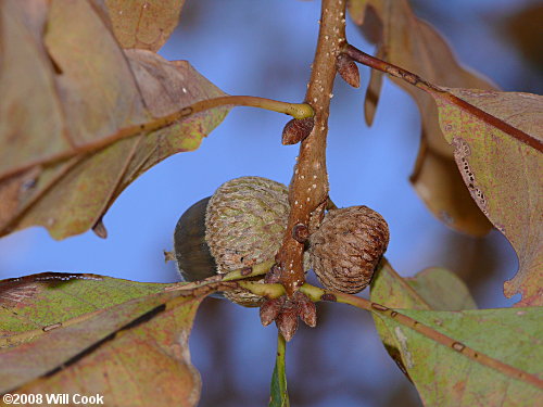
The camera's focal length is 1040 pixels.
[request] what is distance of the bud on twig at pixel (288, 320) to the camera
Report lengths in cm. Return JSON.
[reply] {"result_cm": 11.9}
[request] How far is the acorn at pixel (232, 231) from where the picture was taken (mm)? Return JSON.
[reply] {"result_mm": 141}
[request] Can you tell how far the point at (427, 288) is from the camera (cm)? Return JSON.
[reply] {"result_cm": 15.7}
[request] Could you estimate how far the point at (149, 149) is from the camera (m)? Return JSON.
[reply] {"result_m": 0.106}
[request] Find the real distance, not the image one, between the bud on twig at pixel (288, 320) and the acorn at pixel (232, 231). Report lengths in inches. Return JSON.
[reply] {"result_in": 1.0}
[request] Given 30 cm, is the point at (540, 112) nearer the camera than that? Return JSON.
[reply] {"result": true}
